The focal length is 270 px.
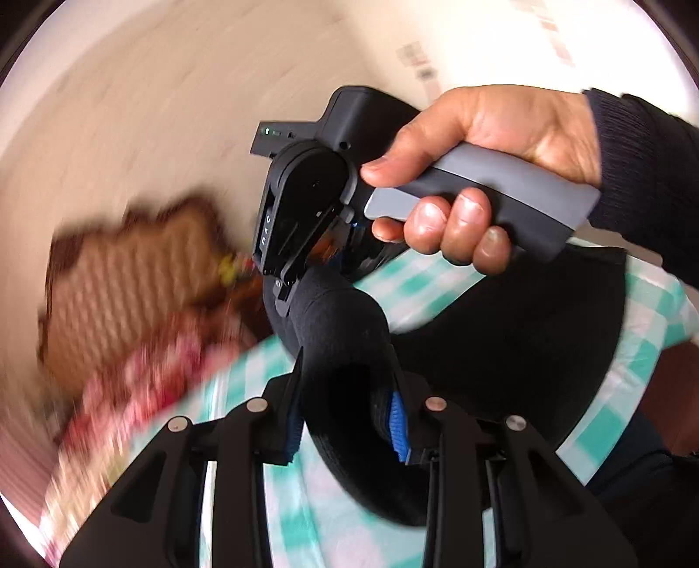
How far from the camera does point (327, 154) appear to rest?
0.139 meters

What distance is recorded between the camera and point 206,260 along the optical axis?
4.560 feet

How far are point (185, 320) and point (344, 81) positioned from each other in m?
1.711

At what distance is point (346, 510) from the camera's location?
0.220 metres

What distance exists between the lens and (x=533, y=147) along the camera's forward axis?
0.281ft

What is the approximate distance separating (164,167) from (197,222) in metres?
0.425

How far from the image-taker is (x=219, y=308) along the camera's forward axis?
146.1cm

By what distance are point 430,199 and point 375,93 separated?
0.207 ft

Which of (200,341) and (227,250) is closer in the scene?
(200,341)

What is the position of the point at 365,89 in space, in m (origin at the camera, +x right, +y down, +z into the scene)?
(0.008, -0.099, 0.110)

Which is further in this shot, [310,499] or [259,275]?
[259,275]

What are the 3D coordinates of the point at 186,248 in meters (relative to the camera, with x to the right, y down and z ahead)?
(-0.933, -0.215, 1.333)

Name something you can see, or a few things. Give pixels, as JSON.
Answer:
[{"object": "bed", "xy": [634, 393]}, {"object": "black pants", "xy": [503, 323]}]

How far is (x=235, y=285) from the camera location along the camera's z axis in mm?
1275

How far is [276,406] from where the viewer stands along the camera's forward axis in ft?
0.285

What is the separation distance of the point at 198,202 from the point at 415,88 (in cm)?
141.3

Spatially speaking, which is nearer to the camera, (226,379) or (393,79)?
(226,379)

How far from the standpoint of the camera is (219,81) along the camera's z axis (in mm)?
1107
